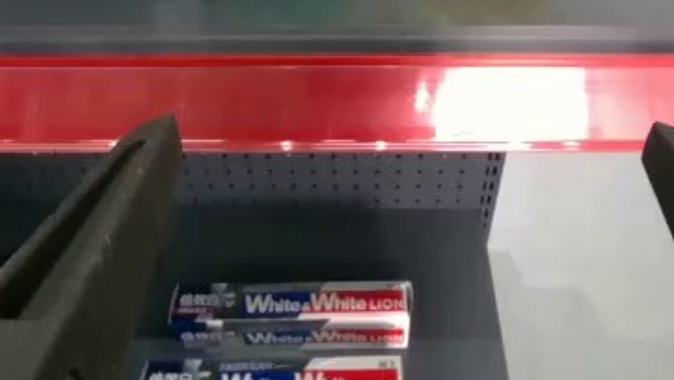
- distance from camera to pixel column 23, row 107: 269mm
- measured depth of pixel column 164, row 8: 281mm
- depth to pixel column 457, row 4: 274mm
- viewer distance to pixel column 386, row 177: 708mm
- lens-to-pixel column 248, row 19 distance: 271mm
